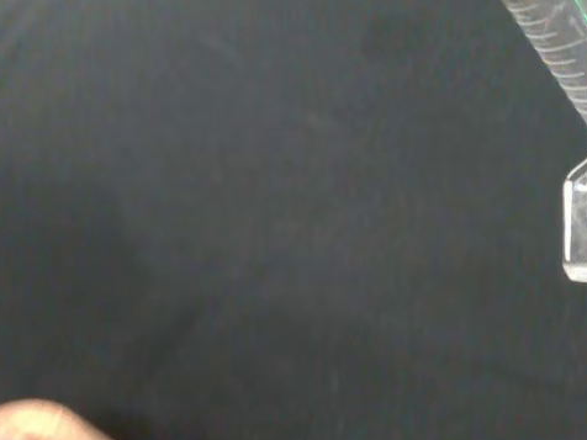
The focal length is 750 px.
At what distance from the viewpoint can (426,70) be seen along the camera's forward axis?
0.340 meters

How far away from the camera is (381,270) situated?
0.931ft

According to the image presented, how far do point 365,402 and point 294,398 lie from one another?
2.6 cm

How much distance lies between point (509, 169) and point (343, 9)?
0.140m

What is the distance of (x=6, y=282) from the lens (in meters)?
0.346

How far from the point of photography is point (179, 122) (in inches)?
14.76

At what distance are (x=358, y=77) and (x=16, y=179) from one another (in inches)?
7.21

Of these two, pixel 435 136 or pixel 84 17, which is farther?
pixel 84 17

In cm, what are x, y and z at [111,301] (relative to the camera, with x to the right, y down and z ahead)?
(-7.7, 3.5, 31.8)

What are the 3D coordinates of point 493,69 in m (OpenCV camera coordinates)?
(0.085, -0.064, 0.328)

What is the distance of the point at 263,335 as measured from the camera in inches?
11.13

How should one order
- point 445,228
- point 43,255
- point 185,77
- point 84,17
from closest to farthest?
point 445,228
point 43,255
point 185,77
point 84,17

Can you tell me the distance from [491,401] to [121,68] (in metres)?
0.277

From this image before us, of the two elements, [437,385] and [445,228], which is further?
[445,228]

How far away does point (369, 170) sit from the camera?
0.315m

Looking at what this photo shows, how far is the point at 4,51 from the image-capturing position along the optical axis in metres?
0.470

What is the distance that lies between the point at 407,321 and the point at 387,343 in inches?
0.43

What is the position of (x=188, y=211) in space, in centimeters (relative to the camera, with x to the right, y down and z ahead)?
(-4.7, -0.4, 33.6)

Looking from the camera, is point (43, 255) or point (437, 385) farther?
point (43, 255)

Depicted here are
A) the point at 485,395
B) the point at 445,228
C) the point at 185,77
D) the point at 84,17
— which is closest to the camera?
the point at 485,395

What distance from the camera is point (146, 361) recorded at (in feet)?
0.961

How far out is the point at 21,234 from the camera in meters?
0.363
